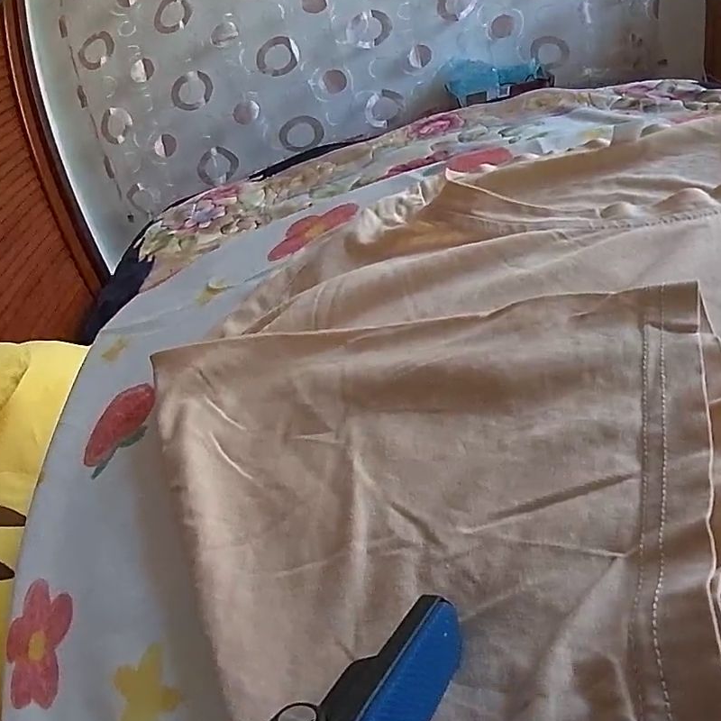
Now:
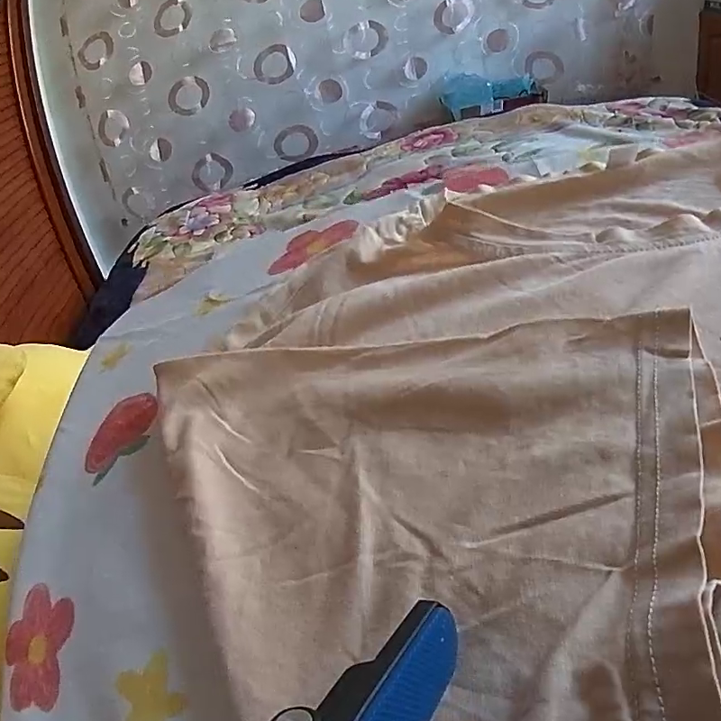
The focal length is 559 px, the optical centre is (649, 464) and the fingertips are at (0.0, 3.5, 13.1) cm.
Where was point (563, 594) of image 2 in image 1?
[564, 581]
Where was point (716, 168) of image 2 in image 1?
out of view
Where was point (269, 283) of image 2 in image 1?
[268, 269]
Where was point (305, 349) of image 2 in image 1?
[302, 333]
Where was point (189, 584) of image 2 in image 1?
[182, 575]
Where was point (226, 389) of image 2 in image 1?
[222, 376]
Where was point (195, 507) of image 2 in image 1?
[187, 497]
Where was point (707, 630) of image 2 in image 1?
[716, 619]
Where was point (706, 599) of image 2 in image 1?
[715, 586]
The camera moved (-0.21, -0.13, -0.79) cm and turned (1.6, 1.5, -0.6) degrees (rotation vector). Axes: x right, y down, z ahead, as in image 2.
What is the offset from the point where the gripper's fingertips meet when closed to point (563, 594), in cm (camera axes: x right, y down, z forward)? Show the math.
Match in image 1: (564, 581)
Lens distortion: small
Without the rotation = (564, 581) rotated by (-1.6, -1.5, 0.6) degrees = (547, 597)
Parallax in x = 547 - 563 = -16 px
Pixels from centre = 547 - 649 = -102 px
Depth = (focal length · move right - pixels from centre · move ahead) / parallax = (559 · (-0.21) - (-102) · (-0.79)) / (-16) = (-117.39 - 80.58) / (-16) = -197.97 / (-16) = 12.4 cm
Right of the camera = (x - centre x) · depth / focal length = (563 - 649) · 12.4 / 559 = -1.9 cm
Down from the camera = (y - centre y) · depth / focal length = (594 - 464) · 12.4 / 559 = 2.9 cm
Offset = (right, down, depth) - fingertips = (-1.9, 2.9, 12.4) - (0.0, 3.5, 13.1) = (-1.9, -0.6, -0.7) cm
If I closed now, would that point be between the fingertips? yes
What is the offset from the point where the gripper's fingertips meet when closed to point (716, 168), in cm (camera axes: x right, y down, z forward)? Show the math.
Match in image 1: out of view, so can't triangulate
Depth by eye ≈ 28.6 cm
Right of the camera ≈ 3.8 cm
Down from the camera ≈ -16.9 cm
Offset = (right, down, depth) - fingertips = (3.8, -16.9, 28.6) - (0.0, 3.5, 13.1) = (3.8, -20.4, 15.5) cm
If I closed now, would that point be between the fingertips? no
